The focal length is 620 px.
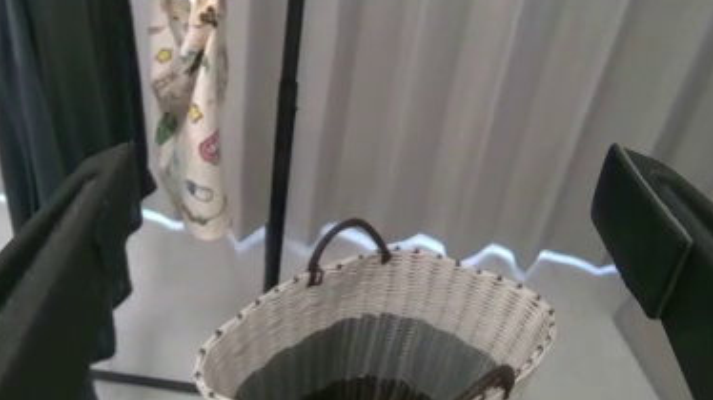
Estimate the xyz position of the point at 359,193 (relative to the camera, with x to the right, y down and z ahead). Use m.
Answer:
(0.005, -0.020, 1.671)

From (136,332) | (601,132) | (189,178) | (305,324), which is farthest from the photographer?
(601,132)

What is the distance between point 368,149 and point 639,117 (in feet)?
2.20

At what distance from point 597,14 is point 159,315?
1188mm

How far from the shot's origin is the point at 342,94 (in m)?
1.48

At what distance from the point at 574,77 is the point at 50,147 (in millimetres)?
1186

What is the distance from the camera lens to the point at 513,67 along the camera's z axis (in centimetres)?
143.5

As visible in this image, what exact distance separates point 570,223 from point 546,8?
2.088ft

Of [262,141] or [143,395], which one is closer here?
[143,395]

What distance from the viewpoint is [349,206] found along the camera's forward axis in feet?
5.59

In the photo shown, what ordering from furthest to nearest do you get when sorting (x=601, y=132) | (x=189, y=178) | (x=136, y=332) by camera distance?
(x=601, y=132), (x=136, y=332), (x=189, y=178)

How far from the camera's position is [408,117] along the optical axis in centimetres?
149.7

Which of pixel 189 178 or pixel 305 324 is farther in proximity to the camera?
pixel 305 324

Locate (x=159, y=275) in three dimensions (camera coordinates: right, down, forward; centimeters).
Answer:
(-47.7, 18.1, 146.8)

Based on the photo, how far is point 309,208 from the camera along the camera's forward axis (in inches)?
65.51

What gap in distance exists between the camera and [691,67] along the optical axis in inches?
57.89

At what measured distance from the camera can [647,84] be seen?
4.897 feet

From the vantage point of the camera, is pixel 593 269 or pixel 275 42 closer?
pixel 275 42

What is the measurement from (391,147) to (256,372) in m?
0.74

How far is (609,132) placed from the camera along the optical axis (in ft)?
5.12

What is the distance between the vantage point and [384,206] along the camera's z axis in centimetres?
167.2

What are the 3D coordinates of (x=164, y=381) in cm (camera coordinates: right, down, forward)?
(-38.3, 36.3, 121.8)

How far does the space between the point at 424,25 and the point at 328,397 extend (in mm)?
805
